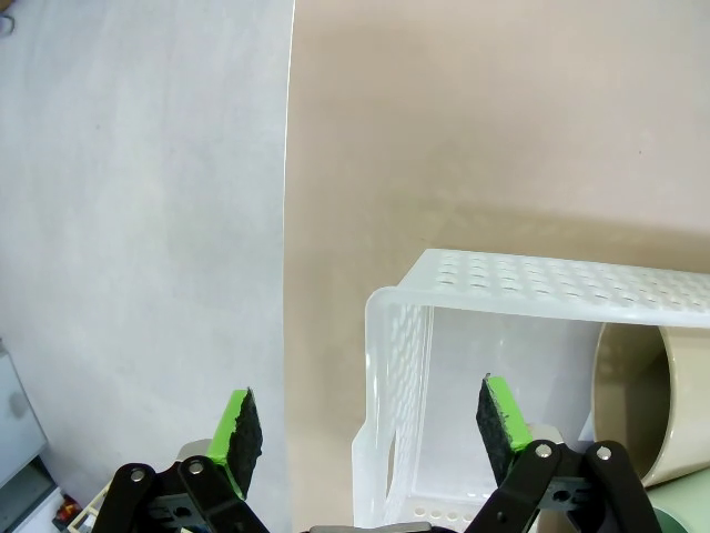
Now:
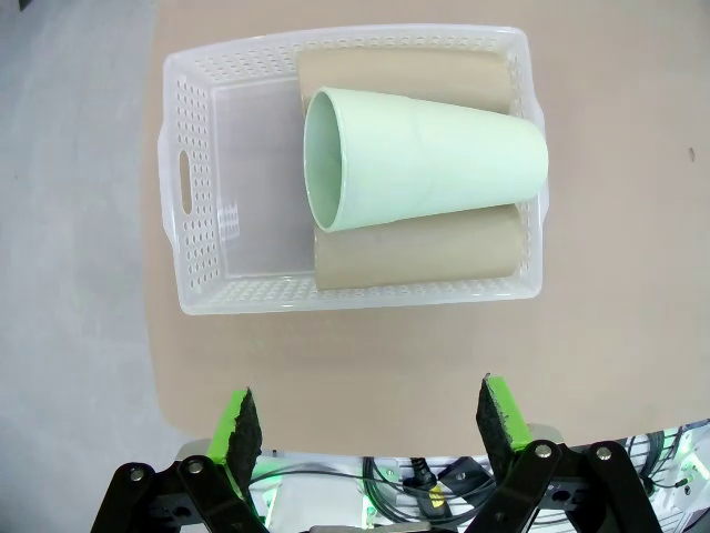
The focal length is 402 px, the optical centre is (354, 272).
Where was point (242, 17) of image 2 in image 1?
[505, 107]
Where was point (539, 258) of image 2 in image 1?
out of view
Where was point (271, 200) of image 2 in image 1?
hidden
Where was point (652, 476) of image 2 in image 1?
out of view
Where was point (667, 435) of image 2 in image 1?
out of view
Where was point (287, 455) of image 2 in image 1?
out of view
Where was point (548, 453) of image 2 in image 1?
on the gripper
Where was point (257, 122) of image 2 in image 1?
[508, 336]
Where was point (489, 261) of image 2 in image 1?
out of view
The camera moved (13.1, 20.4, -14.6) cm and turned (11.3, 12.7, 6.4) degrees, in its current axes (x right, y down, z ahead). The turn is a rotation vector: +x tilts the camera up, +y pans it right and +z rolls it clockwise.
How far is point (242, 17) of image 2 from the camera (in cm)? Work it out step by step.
Same point in image 1: (505, 107)
Lens distortion: too large to triangulate
Depth ≈ 32.5 cm
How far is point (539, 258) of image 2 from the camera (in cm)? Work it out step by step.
Same point in image 1: out of view, so can't triangulate
Depth ≈ 29.5 cm
